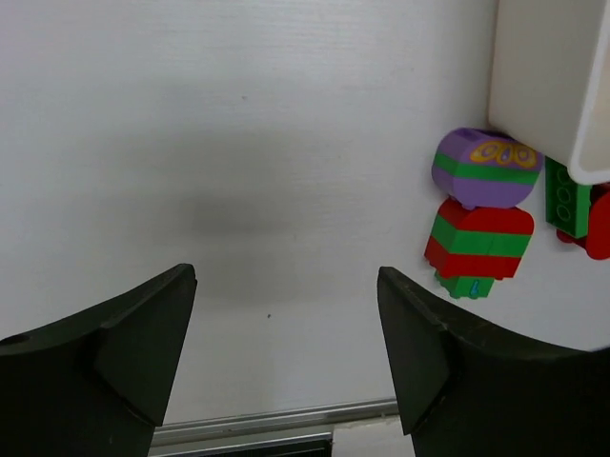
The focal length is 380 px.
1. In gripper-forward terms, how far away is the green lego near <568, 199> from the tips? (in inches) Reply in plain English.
In the gripper's forward direction, the gap from the tips to the green lego near <568, 199> measures 4.6 inches.
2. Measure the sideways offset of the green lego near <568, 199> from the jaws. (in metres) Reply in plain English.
The lateral move that lines the hand up with the green lego near <568, 199> is 0.210 metres right.
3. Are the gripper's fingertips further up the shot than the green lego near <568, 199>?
No.
